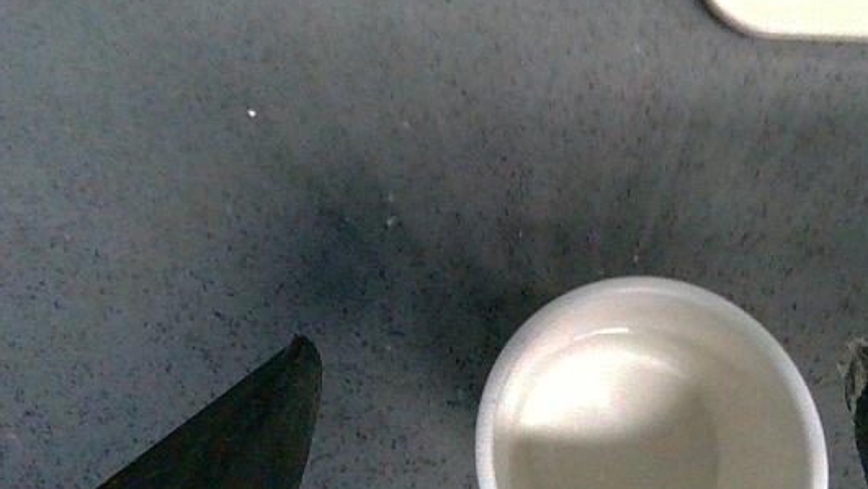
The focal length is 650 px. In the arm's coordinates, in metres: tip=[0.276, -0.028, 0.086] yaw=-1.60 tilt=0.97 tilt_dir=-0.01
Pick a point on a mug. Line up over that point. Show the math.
Mug: at (649, 448)
Spot straight below the gripper: (550, 465)
Offset right in the picture ≈ 0.038 m
Offset up in the picture ≈ 0.006 m
Picture right, in the arm's axes = (cos(yaw), sin(yaw)) = (cos(-1.60), sin(-1.60)) = (-0.029, -1.000)
Picture up, in the arm's axes = (-sin(yaw), cos(yaw)) = (1.000, -0.029)
Move = offset right × picture right + offset up × picture up = 0.038 × (-0.029, -1.000) + 0.006 × (1.000, -0.029) = (0.005, -0.038) m
Target = tip + move = (0.276, -0.028) + (0.005, -0.038) = (0.281, -0.066) m
Distance to move = √(0.005² + (-0.038)²) = 0.038 m
Lined up before the move (within 0.02 m)? 0.038 ≥ 0.02, so no
